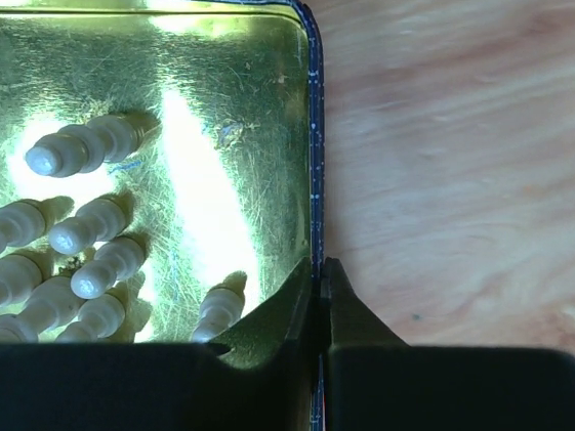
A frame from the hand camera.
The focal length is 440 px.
1. Which is the more distant of point [393, 201] and point [272, 315]?
Point [393, 201].
2. I'd like the distance from the camera to point [66, 16].
About 164 millimetres.
3. How far from the camera would you say point [271, 72] is?
About 163 millimetres.
4. Need to know how much deeper point [477, 332] is than point [347, 27].
About 30 millimetres.
5. Q: distance between point [347, 27] and point [393, 201]?
About 70 millimetres.
6. Check whether the distance from the camera to point [245, 116] is below 130 millimetres.
No.
7. What is the distance between point [477, 332] and point [271, 72], measured point to point?
About 144 millimetres.
8. If you stretched a string from point [66, 16] straight to point [272, 315], how long would it be?
About 137 millimetres.
